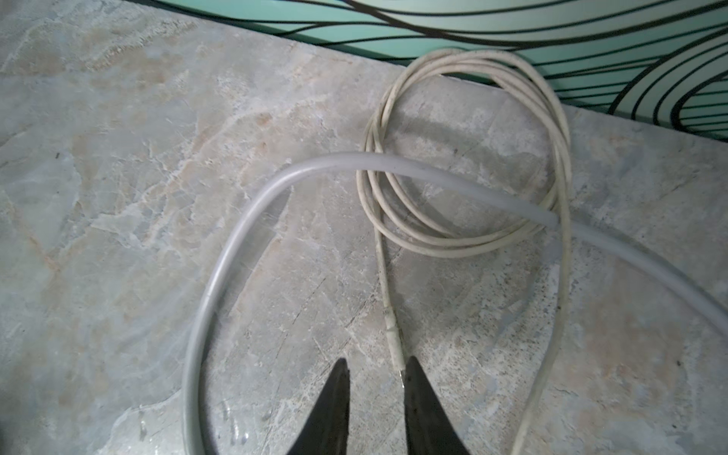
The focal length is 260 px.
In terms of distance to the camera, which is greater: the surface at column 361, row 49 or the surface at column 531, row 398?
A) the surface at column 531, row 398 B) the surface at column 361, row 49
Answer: B
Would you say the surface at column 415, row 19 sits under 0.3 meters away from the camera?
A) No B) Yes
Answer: B
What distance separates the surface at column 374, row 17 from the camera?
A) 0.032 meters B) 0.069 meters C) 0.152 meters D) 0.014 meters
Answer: C
